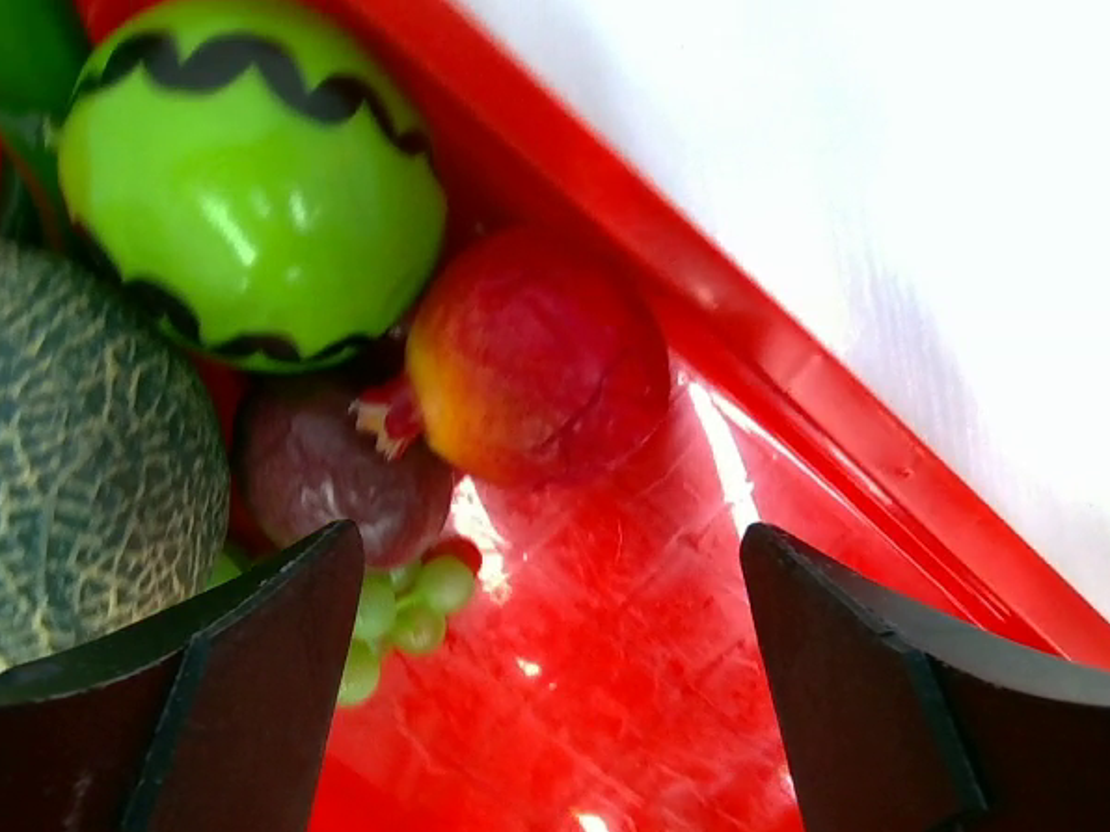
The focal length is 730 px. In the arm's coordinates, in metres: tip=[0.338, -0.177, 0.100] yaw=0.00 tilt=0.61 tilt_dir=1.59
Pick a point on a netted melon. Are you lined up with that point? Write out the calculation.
Netted melon: at (71, 464)
Going straight down, the gripper lands at: (560, 502)
Gap right in the image ≈ -0.092 m
Gap up in the image ≈ 0.019 m
Image right, in the arm's axes = (cos(yaw), sin(yaw)) = (cos(0.00), sin(0.00)) = (1.000, 0.000)
Image up, in the arm's axes = (-sin(yaw), cos(yaw)) = (0.000, 1.000)
Move = gap right × image right + gap up × image up = -0.092 × (1.000, 0.000) + 0.019 × (0.000, 1.000) = (-0.092, 0.019) m
Goal = tip + move = (0.338, -0.177) + (-0.092, 0.019) = (0.246, -0.158) m
Length of the move = √((-0.092)² + 0.019²) = 0.094 m
Lined up (within 0.02 m)? 0.094 ≥ 0.02, so no
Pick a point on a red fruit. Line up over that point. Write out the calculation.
Red fruit: at (527, 362)
Going straight down, the gripper lands at: (560, 502)
Gap right in the image ≈ -0.007 m
Gap up in the image ≈ 0.035 m
Image right, in the arm's axes = (cos(yaw), sin(yaw)) = (cos(0.00), sin(0.00)) = (1.000, 0.000)
Image up, in the arm's axes = (-sin(yaw), cos(yaw)) = (0.000, 1.000)
Move = gap right × image right + gap up × image up = -0.007 × (1.000, 0.000) + 0.035 × (0.000, 1.000) = (-0.007, 0.035) m
Goal = tip + move = (0.338, -0.177) + (-0.007, 0.035) = (0.331, -0.142) m
Length of the move = √((-0.007)² + 0.035²) = 0.036 m
Already lined up (within 0.02 m)? 0.036 ≥ 0.02, so no
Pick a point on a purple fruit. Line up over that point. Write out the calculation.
Purple fruit: at (323, 464)
Going straight down, the gripper lands at: (560, 502)
Gap right in the image ≈ -0.060 m
Gap up in the image ≈ 0.007 m
Image right, in the arm's axes = (cos(yaw), sin(yaw)) = (cos(0.00), sin(0.00)) = (1.000, 0.000)
Image up, in the arm's axes = (-sin(yaw), cos(yaw)) = (0.000, 1.000)
Move = gap right × image right + gap up × image up = -0.060 × (1.000, 0.000) + 0.007 × (0.000, 1.000) = (-0.060, 0.007) m
Goal = tip + move = (0.338, -0.177) + (-0.060, 0.007) = (0.278, -0.170) m
Length of the move = √((-0.060)² + 0.007²) = 0.060 m
Already lined up (within 0.02 m)? 0.060 ≥ 0.02, so no
